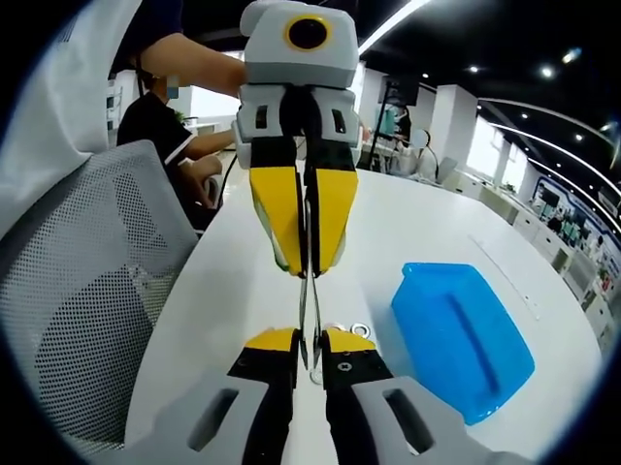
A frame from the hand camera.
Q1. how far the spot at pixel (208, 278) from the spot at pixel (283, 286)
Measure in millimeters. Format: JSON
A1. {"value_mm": 85}

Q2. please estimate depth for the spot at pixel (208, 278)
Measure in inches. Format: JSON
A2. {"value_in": 8.0}

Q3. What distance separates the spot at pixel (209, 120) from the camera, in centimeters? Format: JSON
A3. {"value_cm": 359.9}

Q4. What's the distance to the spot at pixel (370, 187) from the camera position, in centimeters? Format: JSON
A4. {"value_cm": 57.3}

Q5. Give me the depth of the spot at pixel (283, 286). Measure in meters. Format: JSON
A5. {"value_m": 0.213}

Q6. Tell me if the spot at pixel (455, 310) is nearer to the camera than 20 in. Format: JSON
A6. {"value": true}

